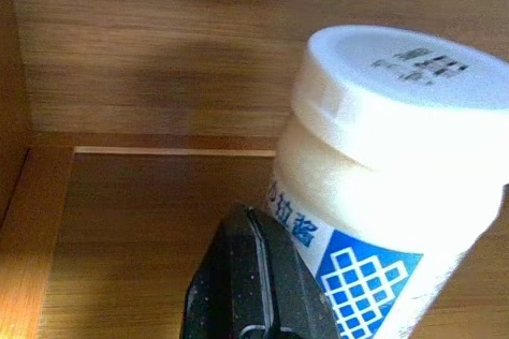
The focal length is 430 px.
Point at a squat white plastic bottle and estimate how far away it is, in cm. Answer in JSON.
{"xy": [412, 126], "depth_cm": 7.9}
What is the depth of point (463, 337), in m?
0.158
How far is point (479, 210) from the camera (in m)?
0.095
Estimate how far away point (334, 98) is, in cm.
8.5
